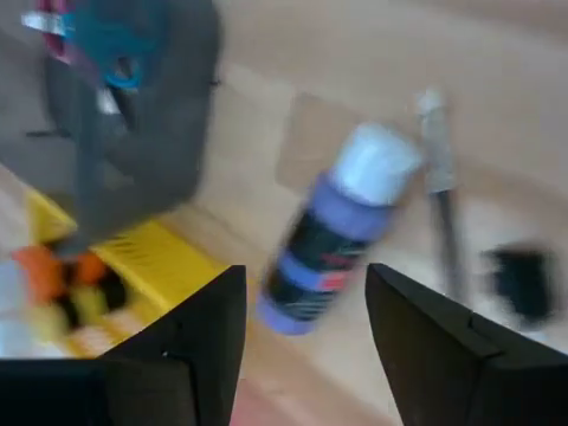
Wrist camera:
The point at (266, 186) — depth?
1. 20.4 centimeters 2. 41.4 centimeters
1
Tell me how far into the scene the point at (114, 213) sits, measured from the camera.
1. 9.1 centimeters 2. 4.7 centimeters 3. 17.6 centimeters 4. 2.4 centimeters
3
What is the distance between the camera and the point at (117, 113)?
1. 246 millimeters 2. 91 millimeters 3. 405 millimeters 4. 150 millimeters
1
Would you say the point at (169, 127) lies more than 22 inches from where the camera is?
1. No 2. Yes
1
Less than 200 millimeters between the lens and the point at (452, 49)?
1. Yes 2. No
1
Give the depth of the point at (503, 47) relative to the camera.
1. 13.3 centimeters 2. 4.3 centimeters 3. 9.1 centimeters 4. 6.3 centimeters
1
